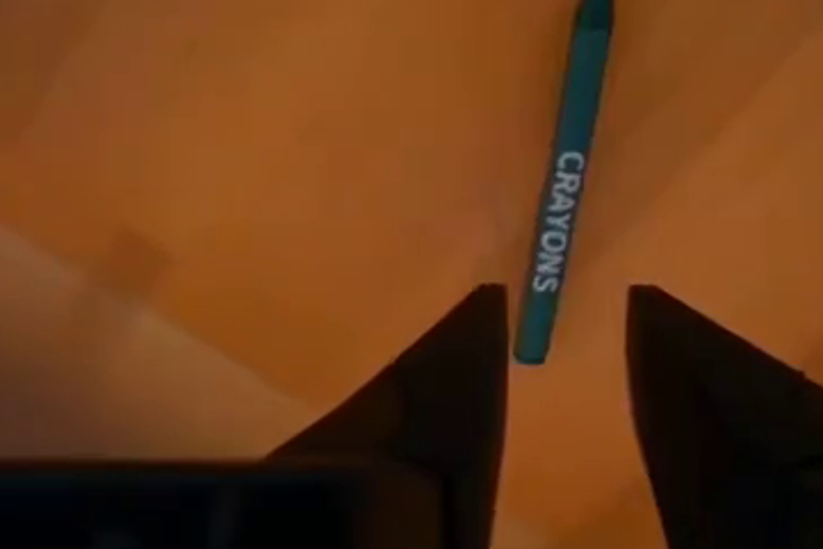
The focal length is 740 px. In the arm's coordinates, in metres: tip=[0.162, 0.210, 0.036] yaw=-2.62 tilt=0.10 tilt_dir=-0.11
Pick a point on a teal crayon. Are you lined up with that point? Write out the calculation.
Teal crayon: at (566, 176)
Where the gripper would land: (580, 226)
Offset right in the image ≈ -0.003 m
Offset up in the image ≈ 0.011 m
Image right, in the arm's axes = (cos(yaw), sin(yaw)) = (cos(-2.62), sin(-2.62)) = (-0.867, -0.498)
Image up, in the arm's axes = (-sin(yaw), cos(yaw)) = (0.498, -0.867)
Move = offset right * image right + offset up * image up = -0.003 * (-0.867, -0.498) + 0.011 * (0.498, -0.867) = (0.008, -0.008) m
New position = tip + move = (0.162, 0.210) + (0.008, -0.008) = (0.170, 0.202) m
Length of the move = sqrt(0.008^2 + (-0.008)^2) = 0.011 m
Lined up (within 0.02 m)? 0.011 < 0.02, so yes
